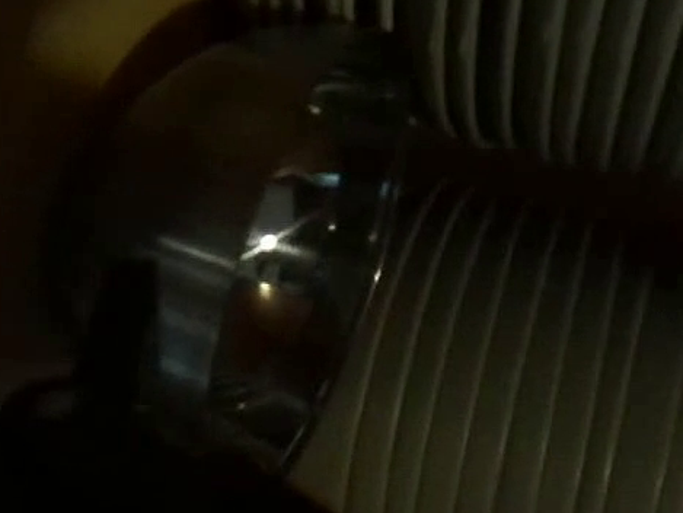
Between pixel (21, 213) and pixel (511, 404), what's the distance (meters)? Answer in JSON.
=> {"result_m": 0.175}
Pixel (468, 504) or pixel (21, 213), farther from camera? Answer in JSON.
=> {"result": "pixel (468, 504)"}
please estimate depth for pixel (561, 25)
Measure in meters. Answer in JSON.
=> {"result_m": 0.248}
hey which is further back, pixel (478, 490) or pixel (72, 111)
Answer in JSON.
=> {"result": "pixel (478, 490)"}
